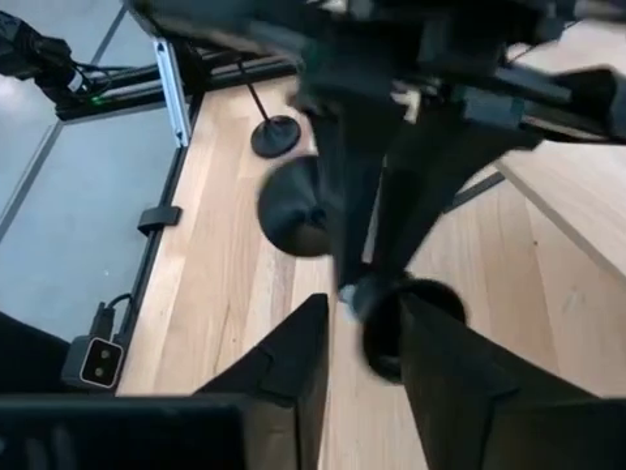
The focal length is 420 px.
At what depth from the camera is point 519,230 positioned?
0.397 metres

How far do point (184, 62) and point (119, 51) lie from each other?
7.875ft

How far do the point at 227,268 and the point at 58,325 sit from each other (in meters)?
1.480

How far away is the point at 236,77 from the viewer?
0.637 metres

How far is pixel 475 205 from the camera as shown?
424 mm

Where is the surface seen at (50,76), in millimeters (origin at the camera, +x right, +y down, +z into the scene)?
(-415, -251, 668)

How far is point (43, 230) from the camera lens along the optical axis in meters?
1.946

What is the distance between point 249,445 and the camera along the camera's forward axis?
3.7 cm

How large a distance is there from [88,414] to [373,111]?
111mm

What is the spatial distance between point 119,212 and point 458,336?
1978mm

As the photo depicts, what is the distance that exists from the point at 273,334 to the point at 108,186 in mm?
2120

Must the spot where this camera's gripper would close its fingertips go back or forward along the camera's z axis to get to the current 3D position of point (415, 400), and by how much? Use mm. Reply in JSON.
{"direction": "back", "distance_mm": 19}

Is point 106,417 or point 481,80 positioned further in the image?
point 481,80

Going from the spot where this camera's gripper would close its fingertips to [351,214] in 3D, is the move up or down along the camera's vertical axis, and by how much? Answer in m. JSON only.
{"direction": "up", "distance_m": 0.026}

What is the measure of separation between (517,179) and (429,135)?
15.0 centimetres

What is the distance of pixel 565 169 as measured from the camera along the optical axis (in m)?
0.254

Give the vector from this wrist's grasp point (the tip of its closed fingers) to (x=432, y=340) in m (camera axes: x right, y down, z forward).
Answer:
(0.010, 0.000, -0.030)

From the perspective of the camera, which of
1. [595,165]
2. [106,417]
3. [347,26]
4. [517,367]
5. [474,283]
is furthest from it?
[474,283]

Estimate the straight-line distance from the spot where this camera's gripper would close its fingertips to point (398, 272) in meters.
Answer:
0.049

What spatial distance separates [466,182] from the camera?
0.147 metres

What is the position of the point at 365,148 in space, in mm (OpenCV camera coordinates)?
(17, -28, 135)

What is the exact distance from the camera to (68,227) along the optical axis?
1.902m

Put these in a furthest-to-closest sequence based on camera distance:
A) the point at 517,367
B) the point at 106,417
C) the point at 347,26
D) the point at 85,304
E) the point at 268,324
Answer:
the point at 85,304 → the point at 268,324 → the point at 347,26 → the point at 517,367 → the point at 106,417

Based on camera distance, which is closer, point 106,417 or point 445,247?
point 106,417

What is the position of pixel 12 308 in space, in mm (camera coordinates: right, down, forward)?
(-1243, 305, 1744)

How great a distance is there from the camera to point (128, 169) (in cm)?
199.1

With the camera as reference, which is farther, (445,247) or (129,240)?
(129,240)
